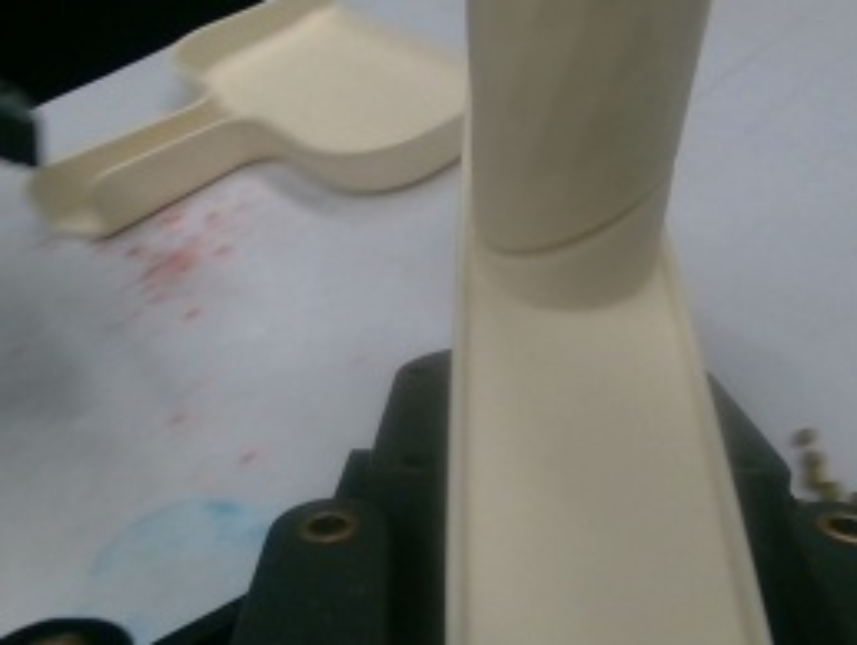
- measured depth of the handle @ (111, 184): 26cm
- the handle @ (111, 184) end-to-end length: 9cm
